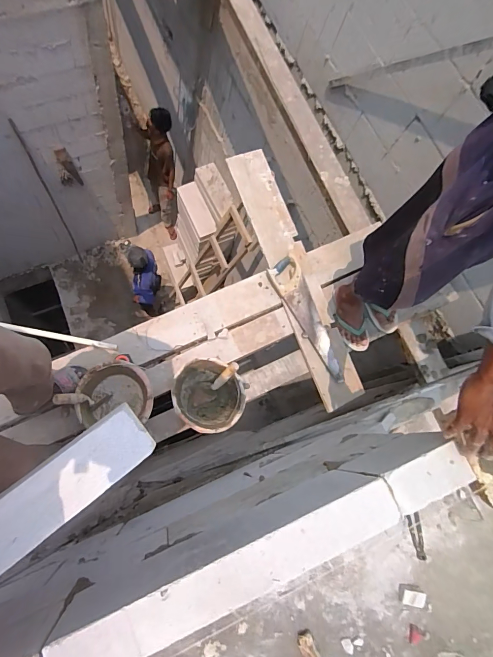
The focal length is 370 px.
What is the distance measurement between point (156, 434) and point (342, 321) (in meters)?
0.867

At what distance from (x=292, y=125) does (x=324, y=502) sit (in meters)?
1.869

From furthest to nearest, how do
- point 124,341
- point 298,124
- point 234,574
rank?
point 298,124 > point 124,341 > point 234,574

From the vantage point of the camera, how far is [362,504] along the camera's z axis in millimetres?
642

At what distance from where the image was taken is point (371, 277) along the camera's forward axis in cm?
111.7

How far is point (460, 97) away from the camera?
1.513m

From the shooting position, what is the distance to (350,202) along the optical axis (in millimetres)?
1870

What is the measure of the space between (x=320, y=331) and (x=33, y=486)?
1.214m

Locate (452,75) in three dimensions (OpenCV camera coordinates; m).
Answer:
(0.718, -0.912, 1.486)

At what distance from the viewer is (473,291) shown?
5.741 ft

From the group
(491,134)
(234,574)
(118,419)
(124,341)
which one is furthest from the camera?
(124,341)

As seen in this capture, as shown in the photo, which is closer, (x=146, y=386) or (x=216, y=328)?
(x=146, y=386)

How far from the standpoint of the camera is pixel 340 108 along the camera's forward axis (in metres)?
2.057

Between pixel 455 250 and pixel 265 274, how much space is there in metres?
0.757

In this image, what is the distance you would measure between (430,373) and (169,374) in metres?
1.085

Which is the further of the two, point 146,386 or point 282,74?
point 282,74

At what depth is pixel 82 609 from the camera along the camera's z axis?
22.39 inches

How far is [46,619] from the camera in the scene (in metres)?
0.583

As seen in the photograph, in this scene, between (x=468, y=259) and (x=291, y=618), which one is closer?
(x=468, y=259)

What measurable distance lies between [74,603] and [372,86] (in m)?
2.180

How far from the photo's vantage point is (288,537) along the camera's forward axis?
60.1 cm

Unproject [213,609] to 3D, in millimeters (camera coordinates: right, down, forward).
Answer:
(-56, 432, 545)

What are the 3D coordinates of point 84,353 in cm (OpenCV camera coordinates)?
(-63.1, 9.5, 132.6)
